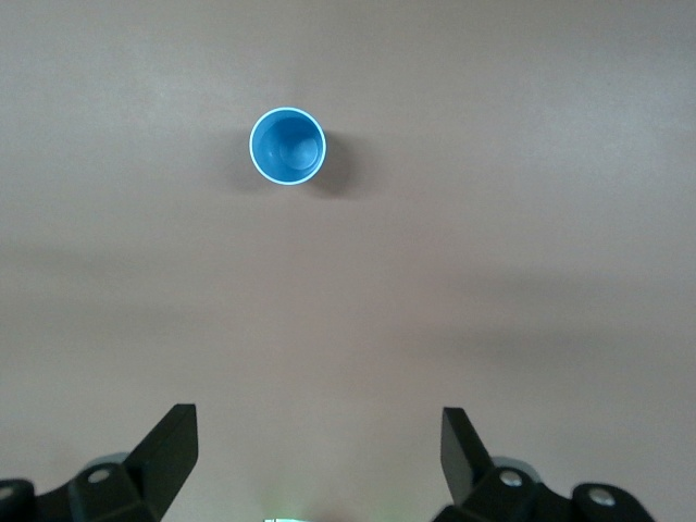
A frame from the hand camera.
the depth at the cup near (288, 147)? Roughly 537 mm.
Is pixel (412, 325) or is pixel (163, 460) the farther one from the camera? Pixel (412, 325), it's more distant.
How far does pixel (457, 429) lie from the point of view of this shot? Looks like 130 mm.
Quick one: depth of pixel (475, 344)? About 592 mm.
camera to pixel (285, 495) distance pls About 656 mm.
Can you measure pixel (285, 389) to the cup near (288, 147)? It comes to 343 mm.
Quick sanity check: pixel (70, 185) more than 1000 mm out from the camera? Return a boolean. false
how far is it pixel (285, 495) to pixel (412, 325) My estimate is 343 mm.
